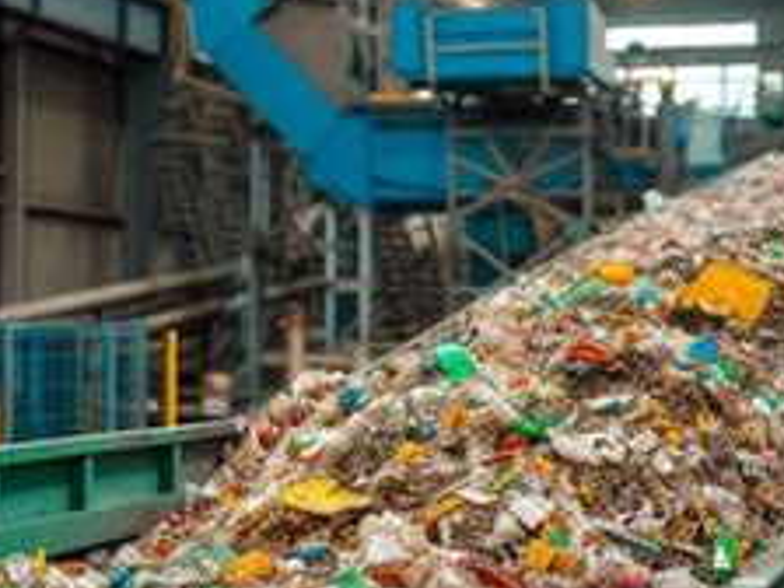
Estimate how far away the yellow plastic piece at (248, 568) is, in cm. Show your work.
Edges: (220, 576), (276, 561)
Real size ≈ 16.2 cm
Apparent size = √((276 − 220)² + (576 − 561)²) = 58 px
Focal length ≈ 1780 px
Depth = focal length × real size ÷ apparent size = 1780 × 16.2 ÷ 58 = 497.2 cm
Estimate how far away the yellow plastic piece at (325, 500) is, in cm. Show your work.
Edges: (282, 488), (368, 507)
Real size ≈ 26.7 cm
Apparent size = √((368 − 282)² + (507 − 488)²) = 88 px
Depth = focal length × real size ÷ apparent size = 1780 × 26.7 ÷ 88 = 540.1 cm
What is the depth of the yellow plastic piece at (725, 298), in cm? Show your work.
Edges: (685, 284), (767, 311)
Real size ≈ 35.3 cm
Apparent size = √((767 − 685)² + (311 − 284)²) = 86 px
Depth = focal length × real size ÷ apparent size = 1780 × 35.3 ÷ 86 = 730.6 cm
